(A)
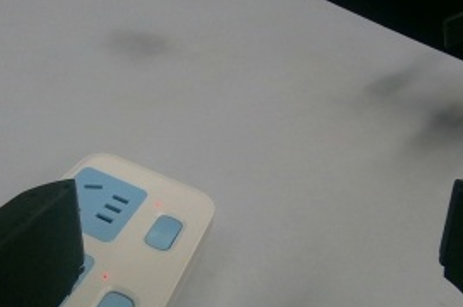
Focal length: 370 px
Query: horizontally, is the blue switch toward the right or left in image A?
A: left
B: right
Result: A
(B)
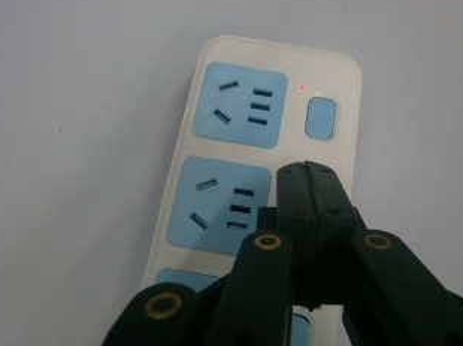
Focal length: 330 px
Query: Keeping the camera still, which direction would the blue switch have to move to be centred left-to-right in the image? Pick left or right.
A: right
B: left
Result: B
